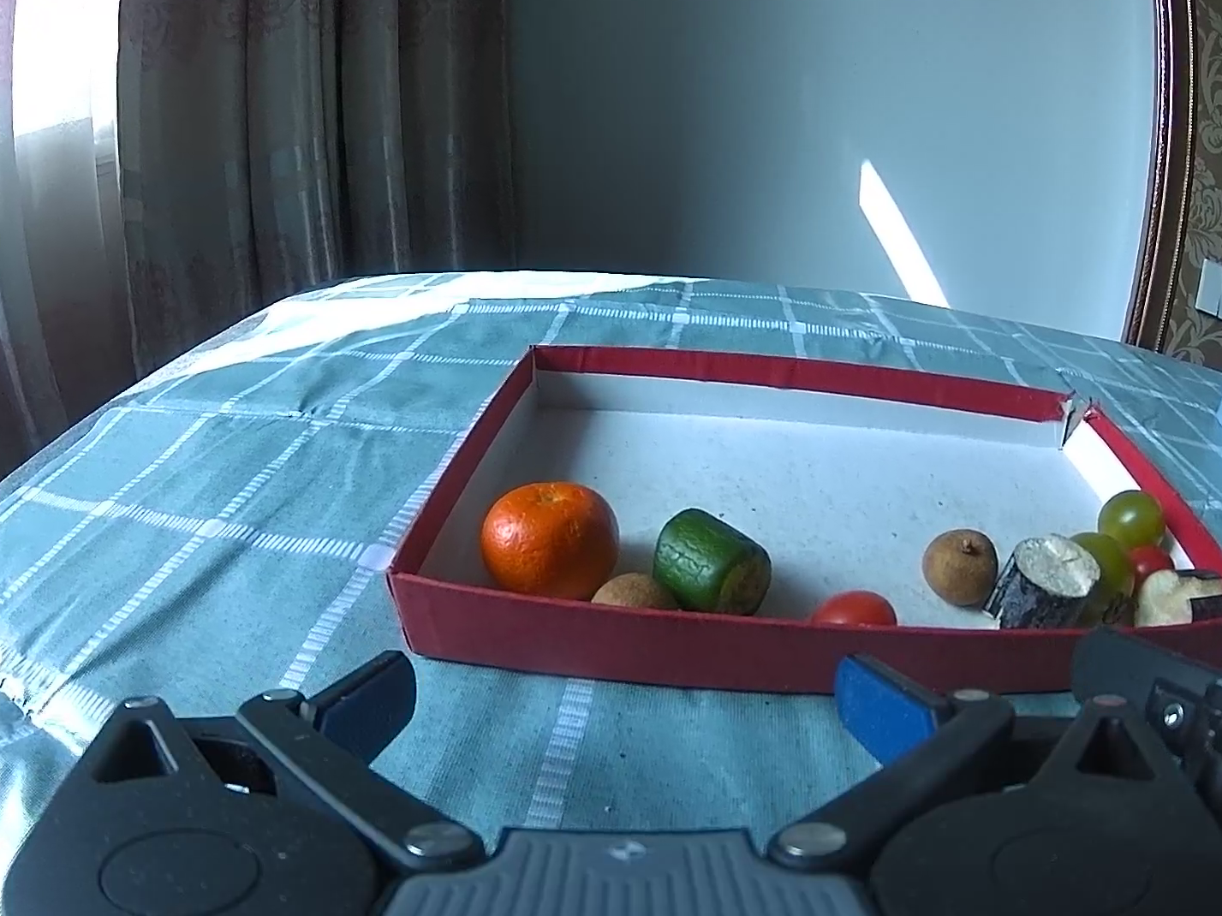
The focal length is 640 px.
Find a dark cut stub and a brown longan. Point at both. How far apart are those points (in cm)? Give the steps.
Dark cut stub: at (1041, 579), depth ≈ 17.6 cm
Brown longan: at (633, 593), depth ≈ 17.9 cm
Gap across the image ≈ 13.4 cm
Depth gap = 17.9 - 17.6 = 0.3 cm
Straight-line distance = √(gap across the image² + depth gap²) = √(13.4² + 0.3²) = 13.4 cm
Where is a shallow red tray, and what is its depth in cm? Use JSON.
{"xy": [610, 639], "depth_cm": 16.8}
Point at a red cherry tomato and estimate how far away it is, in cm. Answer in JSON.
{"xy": [853, 607], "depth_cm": 17.5}
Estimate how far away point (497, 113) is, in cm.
110.3
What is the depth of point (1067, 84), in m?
0.693
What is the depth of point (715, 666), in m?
0.171
